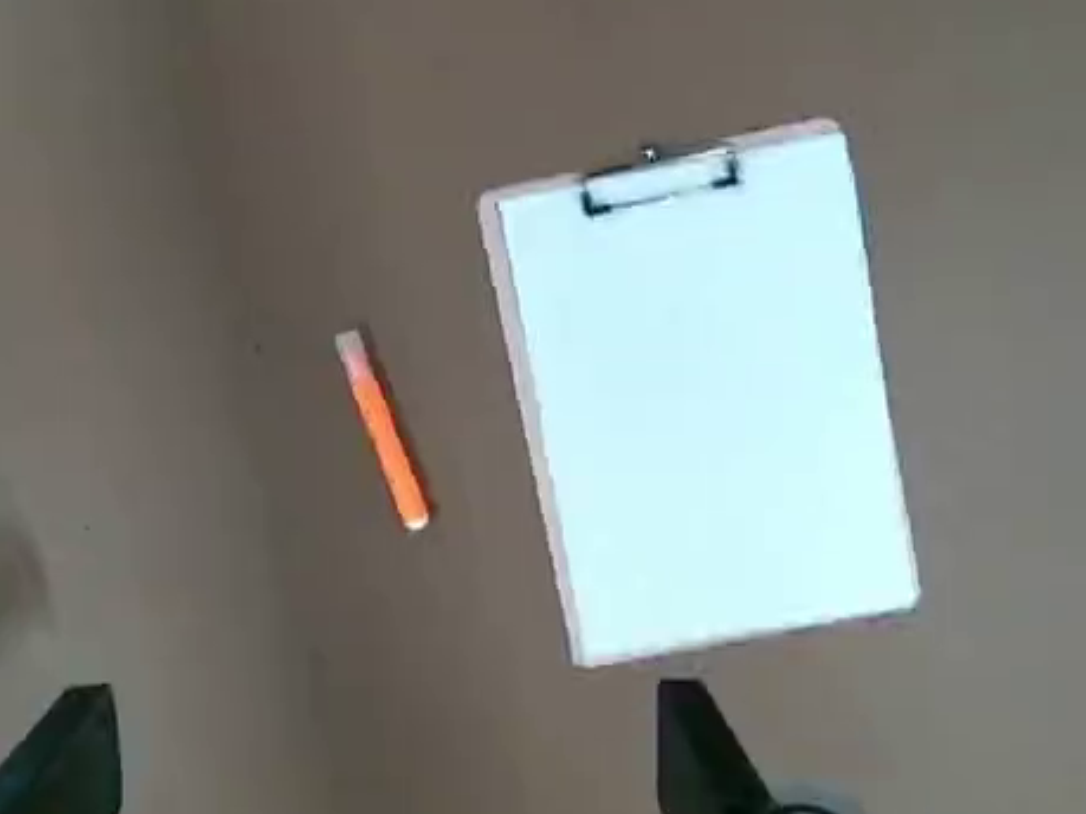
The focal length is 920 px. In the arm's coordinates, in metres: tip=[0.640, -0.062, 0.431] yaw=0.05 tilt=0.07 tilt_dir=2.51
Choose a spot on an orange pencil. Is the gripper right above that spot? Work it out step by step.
Orange pencil: at (384, 429)
Spot straight below the gripper: (472, 404)
Error right in the picture ~ -0.055 m
Error up in the picture ~ -0.015 m
Picture right, in the arm's axes = (cos(yaw), sin(yaw)) = (cos(0.05), sin(0.05)) = (0.999, 0.050)
Picture up, in the arm's axes = (-sin(yaw), cos(yaw)) = (-0.050, 0.999)
Move = error right * picture right + error up * picture up = -0.055 * (0.999, 0.050) + (-0.015) * (-0.050, 0.999) = (-0.054, -0.018) m
Target = tip + move = (0.640, -0.062) + (-0.054, -0.018) = (0.586, -0.080) m
Length of the move = sqrt((-0.054)**2 + (-0.018)**2) = 0.057 m
Lined up (within 0.02 m)? 0.057 >= 0.02, so no
